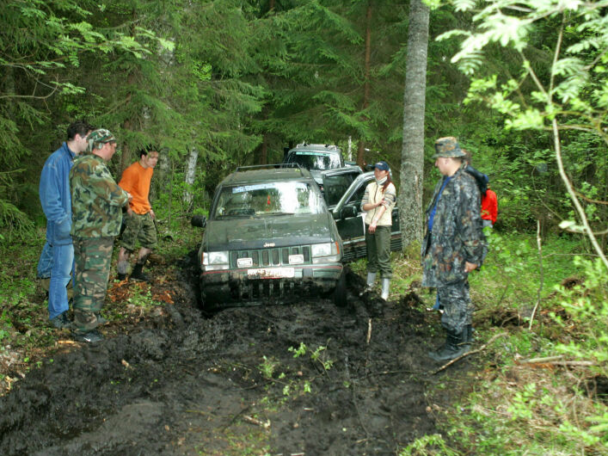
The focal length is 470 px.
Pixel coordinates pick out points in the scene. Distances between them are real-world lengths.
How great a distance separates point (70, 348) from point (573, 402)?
4.52 metres

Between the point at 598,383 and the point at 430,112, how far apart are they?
34.3ft

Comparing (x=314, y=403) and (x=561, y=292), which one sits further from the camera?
(x=314, y=403)

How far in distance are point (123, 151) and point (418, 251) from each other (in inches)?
248

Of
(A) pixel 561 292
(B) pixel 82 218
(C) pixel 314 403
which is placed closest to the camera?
(A) pixel 561 292

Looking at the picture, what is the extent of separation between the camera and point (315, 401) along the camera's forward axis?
12.8ft

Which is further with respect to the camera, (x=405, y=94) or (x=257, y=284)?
(x=405, y=94)

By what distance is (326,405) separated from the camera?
12.6ft

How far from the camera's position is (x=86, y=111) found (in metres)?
9.27

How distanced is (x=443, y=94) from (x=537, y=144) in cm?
341

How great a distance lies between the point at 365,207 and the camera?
702 cm

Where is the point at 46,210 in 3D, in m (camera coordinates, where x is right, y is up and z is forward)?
(-2.72, 0.19, 4.90)

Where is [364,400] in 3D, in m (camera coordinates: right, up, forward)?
(0.51, -1.46, 3.95)

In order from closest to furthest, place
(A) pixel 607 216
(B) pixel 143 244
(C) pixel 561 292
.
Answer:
1. (C) pixel 561 292
2. (A) pixel 607 216
3. (B) pixel 143 244

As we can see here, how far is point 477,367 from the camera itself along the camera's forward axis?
14.7ft

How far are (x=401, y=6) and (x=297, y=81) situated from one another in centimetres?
548

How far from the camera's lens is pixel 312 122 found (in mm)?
15283

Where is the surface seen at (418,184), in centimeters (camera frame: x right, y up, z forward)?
(219, 83, 894)

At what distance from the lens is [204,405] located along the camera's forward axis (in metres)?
3.86

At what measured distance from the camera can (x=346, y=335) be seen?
5.39m

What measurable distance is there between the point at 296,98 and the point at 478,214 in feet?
42.2

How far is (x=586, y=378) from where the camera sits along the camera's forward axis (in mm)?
3828

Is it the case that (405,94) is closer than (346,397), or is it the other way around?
(346,397)
